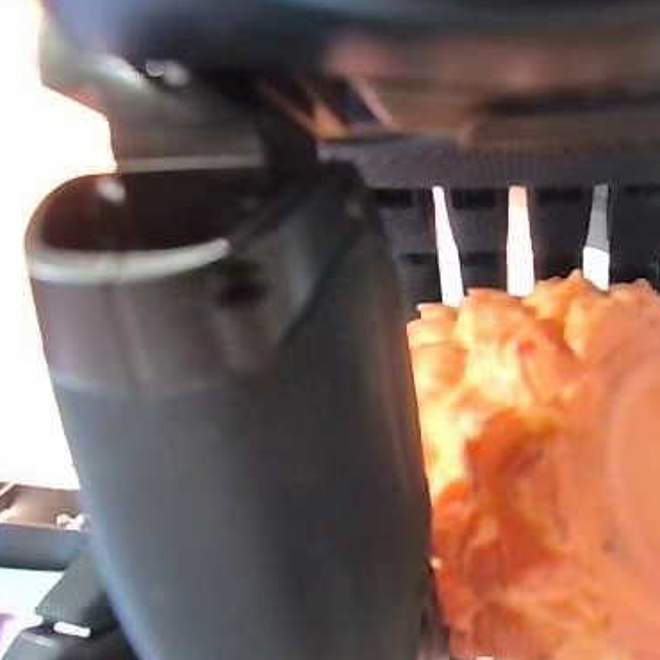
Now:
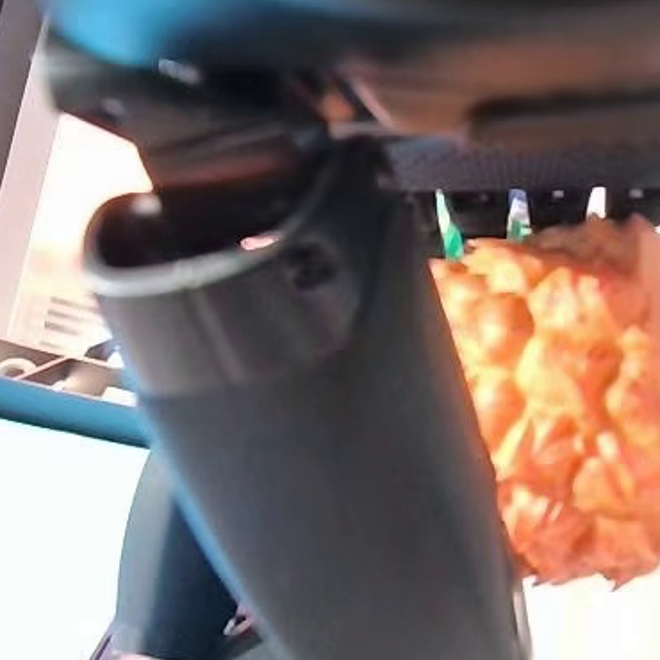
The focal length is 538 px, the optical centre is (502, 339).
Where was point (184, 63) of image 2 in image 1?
on the gripper
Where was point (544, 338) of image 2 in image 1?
moved
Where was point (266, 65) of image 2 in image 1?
on the gripper
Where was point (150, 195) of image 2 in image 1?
on the gripper
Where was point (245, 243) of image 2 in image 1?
moved
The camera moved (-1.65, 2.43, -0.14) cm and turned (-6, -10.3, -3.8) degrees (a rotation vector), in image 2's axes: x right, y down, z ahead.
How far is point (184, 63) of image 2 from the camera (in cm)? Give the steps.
Same point in image 1: it moves with the camera, so can't triangulate
Estimated depth ≈ 4.7 cm
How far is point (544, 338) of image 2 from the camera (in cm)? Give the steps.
Same point in image 1: it moved, so can't triangulate
Estimated depth ≈ 9.6 cm
